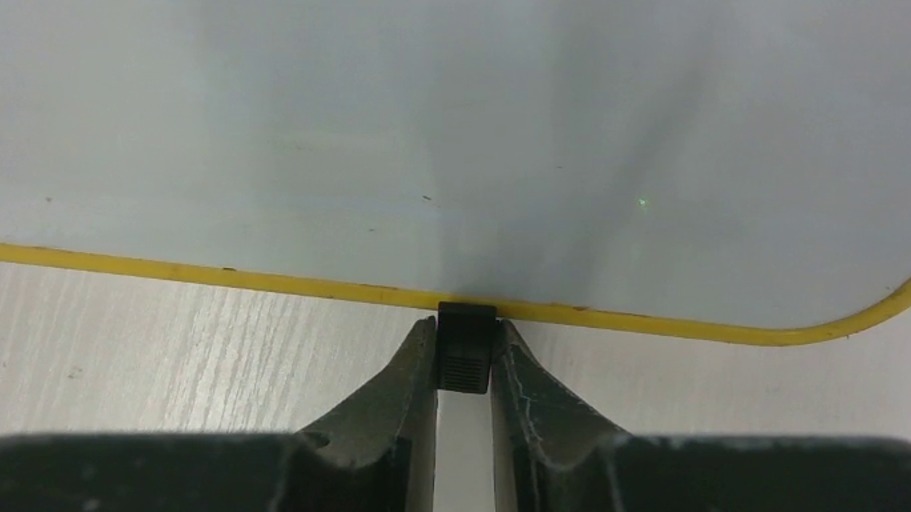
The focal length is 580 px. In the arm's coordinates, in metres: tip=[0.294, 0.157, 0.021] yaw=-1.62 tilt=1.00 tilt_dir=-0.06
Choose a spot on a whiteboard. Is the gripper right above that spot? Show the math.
Whiteboard: pixel (687, 132)
Going straight down, the gripper lands at: (465, 329)
Gap right in the image ≈ 0.036 m
Gap up in the image ≈ 0.033 m
Image right, in the arm's axes = (cos(yaw), sin(yaw)) = (cos(-1.62), sin(-1.62)) = (-0.049, -0.999)
Image up, in the arm's axes = (-sin(yaw), cos(yaw)) = (0.999, -0.049)
Move = gap right · image right + gap up · image up = 0.036 · (-0.049, -0.999) + 0.033 · (0.999, -0.049) = (0.031, -0.038) m
New position = tip + move = (0.294, 0.157) + (0.031, -0.038) = (0.325, 0.119) m
Distance to move = √(0.031² + (-0.038)²) = 0.049 m
Lined up (within 0.02 m)? 0.049 ≥ 0.02, so no
